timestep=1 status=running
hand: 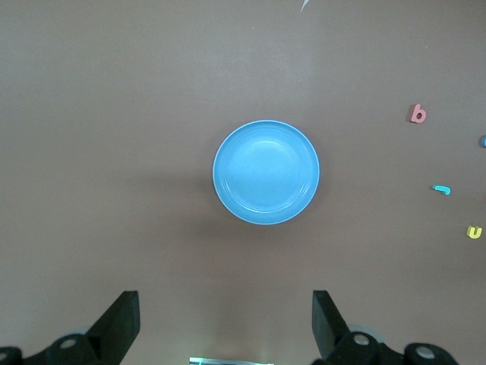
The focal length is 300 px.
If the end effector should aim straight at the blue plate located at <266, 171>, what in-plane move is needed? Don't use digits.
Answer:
Right: five centimetres; up: five centimetres.
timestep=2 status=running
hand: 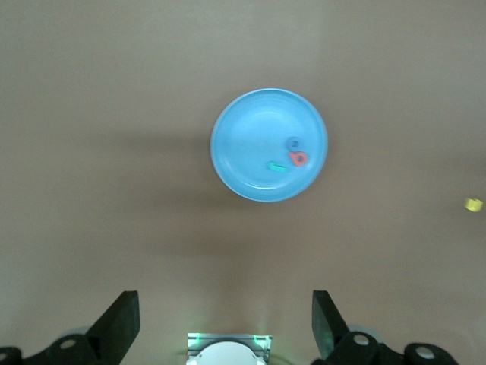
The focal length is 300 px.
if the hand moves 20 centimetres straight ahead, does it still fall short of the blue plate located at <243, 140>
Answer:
Yes.
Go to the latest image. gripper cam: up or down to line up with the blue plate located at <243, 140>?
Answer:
Up.
